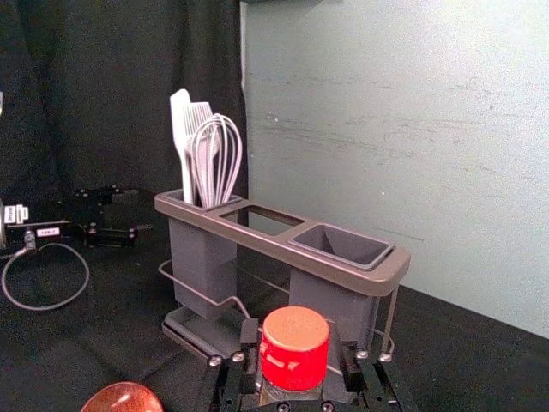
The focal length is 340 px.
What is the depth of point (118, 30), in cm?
74.7
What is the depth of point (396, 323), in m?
0.42
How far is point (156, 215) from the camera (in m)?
0.71
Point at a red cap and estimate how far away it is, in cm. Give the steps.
Location: (296, 343)
Edges: (289, 392), (300, 306)
Apparent size = √((300 − 289)² + (392 − 306)²) = 87 px
Real size ≈ 3.8 cm
Depth = focal length × real size ÷ apparent size = 340 × 3.8 ÷ 87 = 14.9 cm
